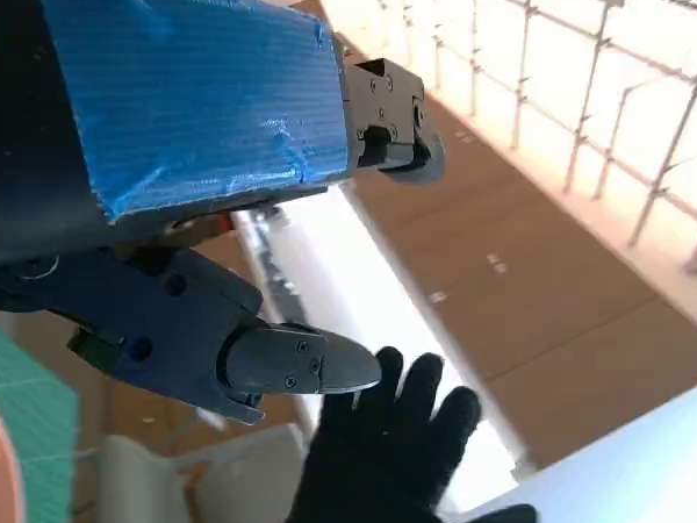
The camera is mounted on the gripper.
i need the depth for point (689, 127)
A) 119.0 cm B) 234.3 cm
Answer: B) 234.3 cm
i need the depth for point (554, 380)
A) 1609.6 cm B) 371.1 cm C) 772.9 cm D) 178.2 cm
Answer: D) 178.2 cm
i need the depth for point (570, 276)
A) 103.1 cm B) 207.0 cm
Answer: B) 207.0 cm
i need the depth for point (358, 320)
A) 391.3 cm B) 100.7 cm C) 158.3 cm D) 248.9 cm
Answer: D) 248.9 cm
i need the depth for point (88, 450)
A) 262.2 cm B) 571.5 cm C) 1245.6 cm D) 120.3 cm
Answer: D) 120.3 cm
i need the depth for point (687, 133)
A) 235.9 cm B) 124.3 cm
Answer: A) 235.9 cm
